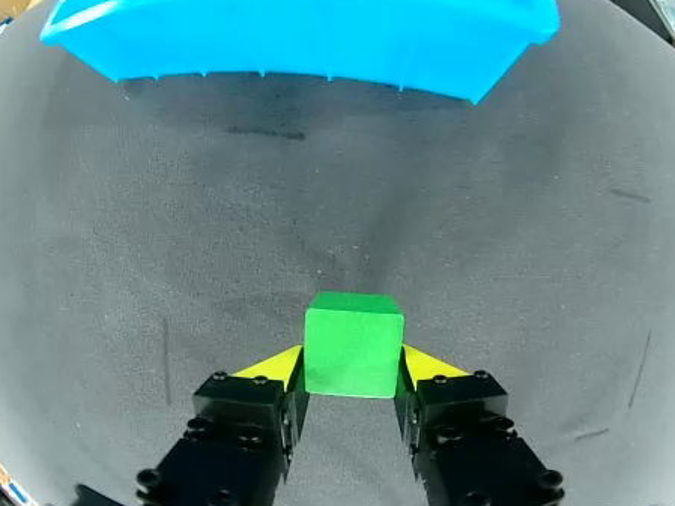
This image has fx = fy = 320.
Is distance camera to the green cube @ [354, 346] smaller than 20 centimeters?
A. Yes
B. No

A. Yes

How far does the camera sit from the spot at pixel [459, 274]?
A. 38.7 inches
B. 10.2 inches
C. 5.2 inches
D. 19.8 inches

C. 5.2 inches

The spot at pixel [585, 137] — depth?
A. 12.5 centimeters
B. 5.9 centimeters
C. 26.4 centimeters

A. 12.5 centimeters

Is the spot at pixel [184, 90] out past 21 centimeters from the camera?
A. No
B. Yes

A. No

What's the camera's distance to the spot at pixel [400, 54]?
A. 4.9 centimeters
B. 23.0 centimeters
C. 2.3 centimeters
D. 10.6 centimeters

D. 10.6 centimeters

